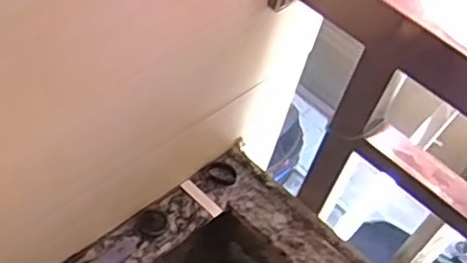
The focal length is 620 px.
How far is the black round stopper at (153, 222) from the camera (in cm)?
72.7
